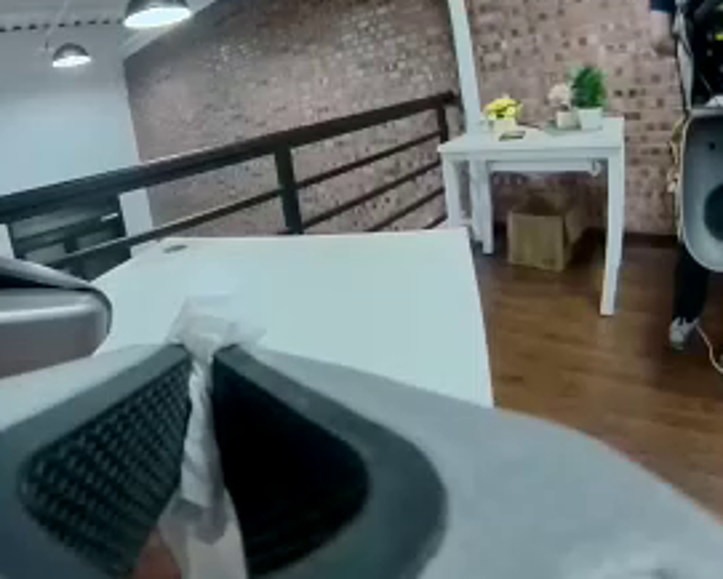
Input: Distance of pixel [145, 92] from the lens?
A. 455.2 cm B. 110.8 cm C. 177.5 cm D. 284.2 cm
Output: A.
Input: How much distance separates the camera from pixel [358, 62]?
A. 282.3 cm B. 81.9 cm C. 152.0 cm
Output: A.
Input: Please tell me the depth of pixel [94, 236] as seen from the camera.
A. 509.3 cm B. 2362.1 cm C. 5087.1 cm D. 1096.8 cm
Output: A.
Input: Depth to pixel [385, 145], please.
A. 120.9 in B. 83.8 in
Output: A.
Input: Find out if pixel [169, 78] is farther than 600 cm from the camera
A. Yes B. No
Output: B.
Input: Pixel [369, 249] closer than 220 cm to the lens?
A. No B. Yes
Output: B.
